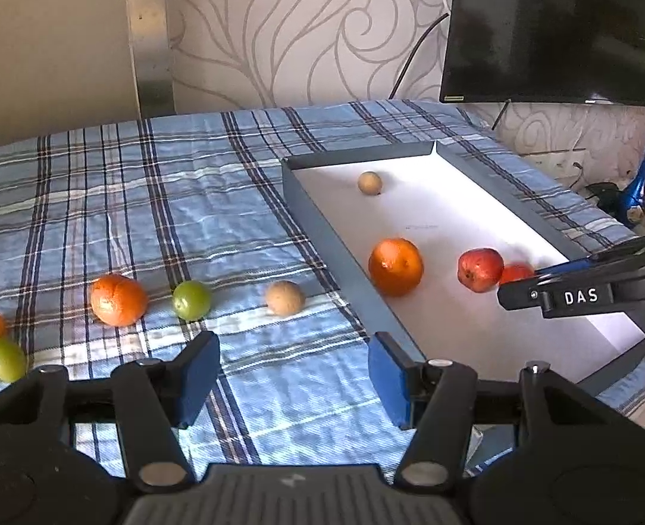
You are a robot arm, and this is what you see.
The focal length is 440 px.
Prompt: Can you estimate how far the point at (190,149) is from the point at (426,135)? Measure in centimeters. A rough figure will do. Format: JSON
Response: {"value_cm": 30}

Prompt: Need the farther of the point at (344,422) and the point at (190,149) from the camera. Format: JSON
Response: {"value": "point at (190,149)"}

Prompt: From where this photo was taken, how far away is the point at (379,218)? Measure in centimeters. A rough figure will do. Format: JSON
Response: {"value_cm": 40}

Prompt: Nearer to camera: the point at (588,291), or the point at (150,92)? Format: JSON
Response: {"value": "point at (588,291)"}

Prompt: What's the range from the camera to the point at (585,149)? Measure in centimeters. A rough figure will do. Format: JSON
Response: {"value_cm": 110}

